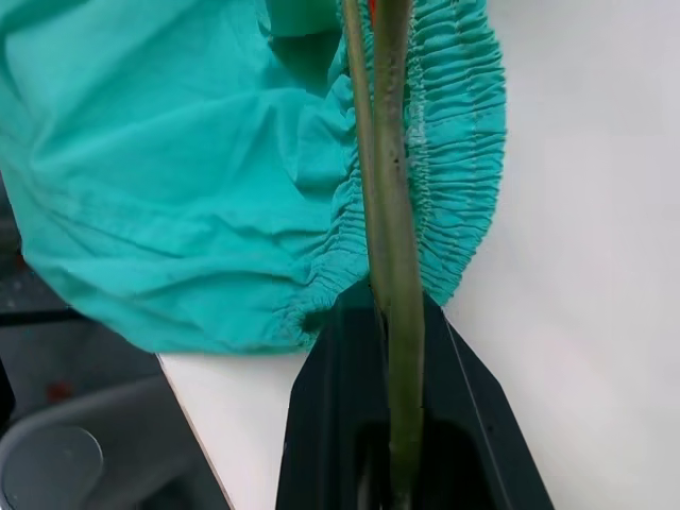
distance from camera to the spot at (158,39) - 16 centimetres.
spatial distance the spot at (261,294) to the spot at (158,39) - 11 centimetres.
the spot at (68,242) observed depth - 15 centimetres.
